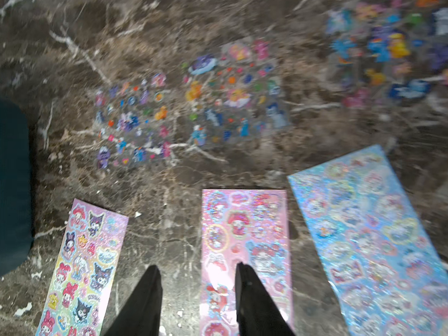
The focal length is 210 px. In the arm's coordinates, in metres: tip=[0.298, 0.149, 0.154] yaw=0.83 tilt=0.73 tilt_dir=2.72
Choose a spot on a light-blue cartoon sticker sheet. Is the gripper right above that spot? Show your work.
Light-blue cartoon sticker sheet: at (388, 276)
Where the gripper would land: (232, 232)
Offset right in the image ≈ 0.137 m
Offset up in the image ≈ -0.030 m
Image right, in the arm's axes = (cos(yaw), sin(yaw)) = (cos(0.83), sin(0.83)) = (0.675, 0.738)
Image up, in the arm's axes = (-sin(yaw), cos(yaw)) = (-0.738, 0.675)
Move = offset right × image right + offset up × image up = 0.137 × (0.675, 0.738) + (-0.030) × (-0.738, 0.675) = (0.115, 0.081) m
New position = tip + move = (0.298, 0.149) + (0.115, 0.081) = (0.413, 0.230) m
Distance to move = √(0.115² + 0.081²) = 0.141 m
Lined up (within 0.02 m)? 0.141 ≥ 0.02, so no
